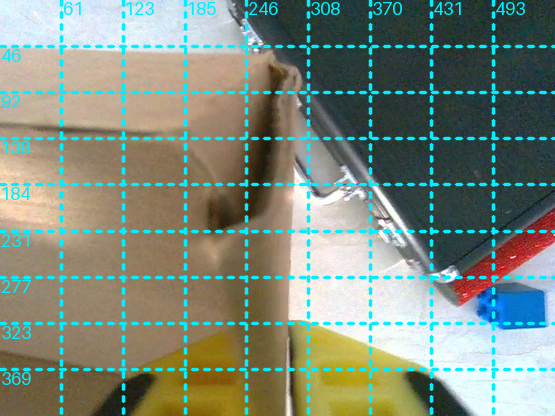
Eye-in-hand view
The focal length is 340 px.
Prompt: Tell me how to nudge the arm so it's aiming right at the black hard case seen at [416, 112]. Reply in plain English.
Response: Shift 0.103 m to the right and 0.026 m up.

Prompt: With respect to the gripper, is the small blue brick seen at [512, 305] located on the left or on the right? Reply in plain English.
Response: Easy: right.

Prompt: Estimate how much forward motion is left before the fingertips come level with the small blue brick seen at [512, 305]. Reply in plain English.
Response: It's 0.155 m.

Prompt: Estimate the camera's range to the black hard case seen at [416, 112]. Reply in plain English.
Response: 0.249 m from the camera.

